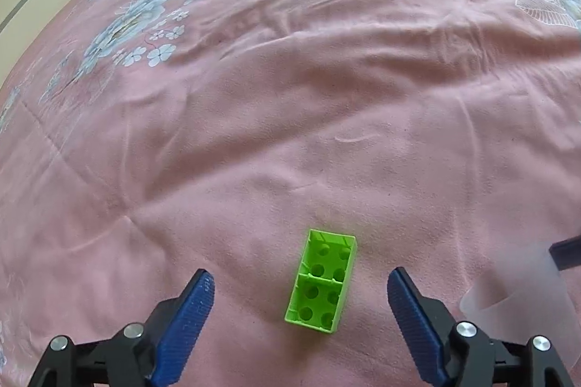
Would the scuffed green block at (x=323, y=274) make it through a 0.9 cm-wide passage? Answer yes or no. no
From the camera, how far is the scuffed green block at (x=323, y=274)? 0.123 m
